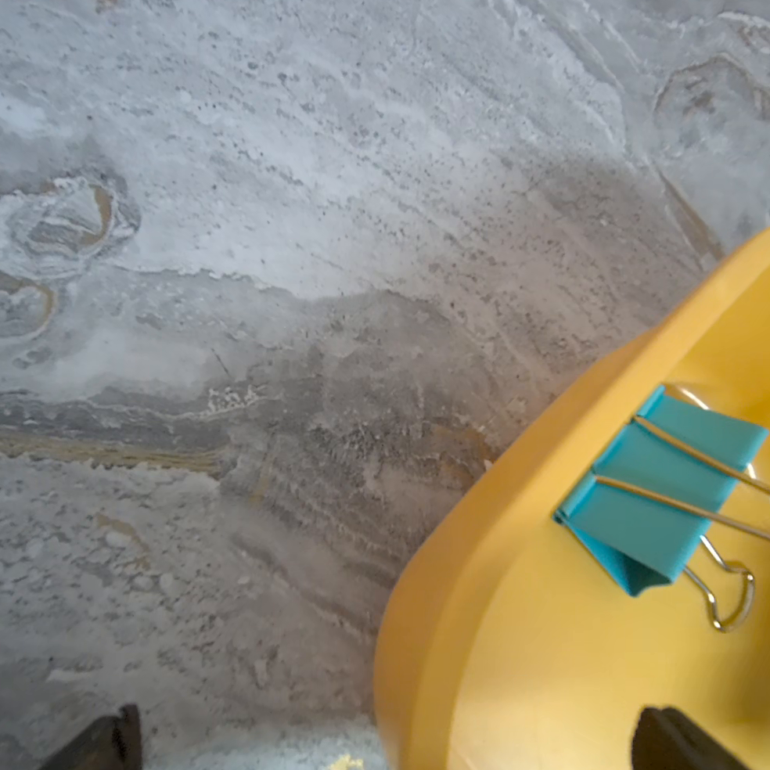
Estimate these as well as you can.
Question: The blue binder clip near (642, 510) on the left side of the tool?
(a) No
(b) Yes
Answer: (a)

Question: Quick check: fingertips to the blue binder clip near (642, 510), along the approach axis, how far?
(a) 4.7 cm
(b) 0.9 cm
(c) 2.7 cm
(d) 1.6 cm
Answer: (a)

